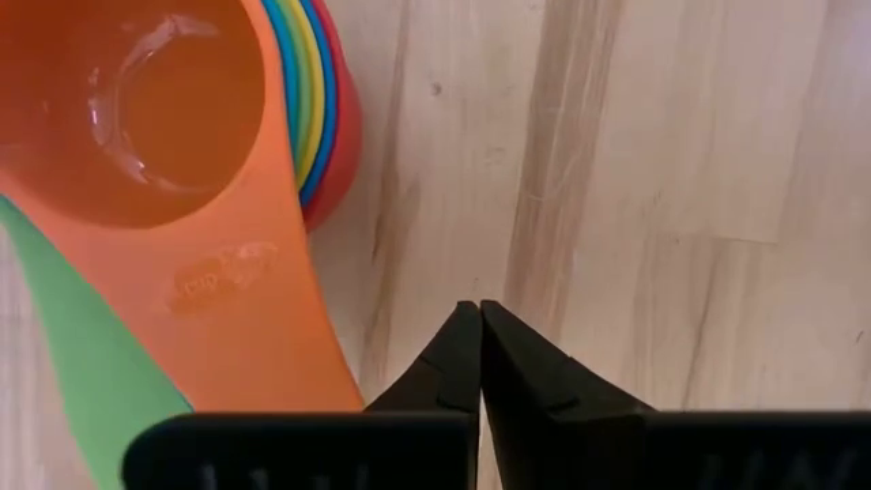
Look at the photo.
Question: Would the orange handle @ (259, 312) have to move left to line up with the gripper? Write 1 for yes and 0 for no.
Answer: 0

Question: With the gripper camera fixed, should the orange cup @ (150, 109) be shifted right or left to centre it horizontally?
Answer: right

Question: In the image, should the orange cup @ (150, 109) move up or down to reach the orange handle @ (259, 312)?
Answer: down

